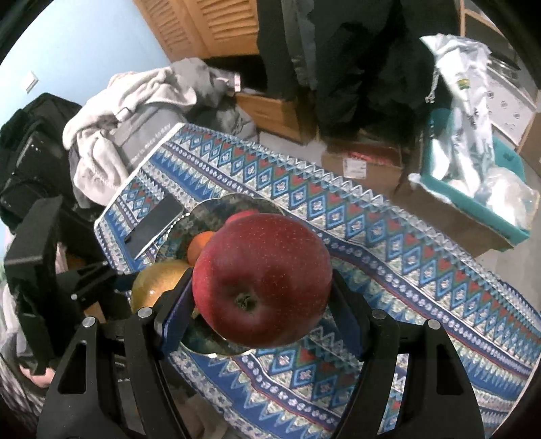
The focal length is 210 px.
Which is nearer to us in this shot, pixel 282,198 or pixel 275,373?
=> pixel 275,373
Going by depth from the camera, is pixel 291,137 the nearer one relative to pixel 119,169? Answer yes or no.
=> no
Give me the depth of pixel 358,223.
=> 11.0 inches
